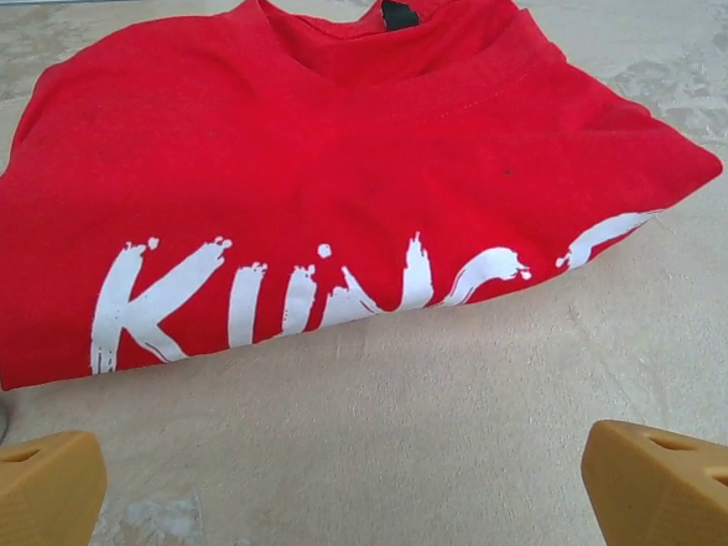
Find the gripper displacement, left-right and up-down in the camera view, that aligns it with the dark neck label. Answer in a sentence.
The alignment correction needed for the dark neck label in the gripper's frame is 1.1 inches to the right and 3.2 inches up.
The t-shirt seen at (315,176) sideways from the fingers: how far? Answer in a sentence.
The lateral move that lines the hand up with the t-shirt is 0.3 inches to the left.
In the tool frame, what's the up-or-down component of the offset to the t-shirt from the tool axis? Answer in a sentence.
In the tool frame, the up-or-down offset from the tool line to the t-shirt is 1.0 inches up.
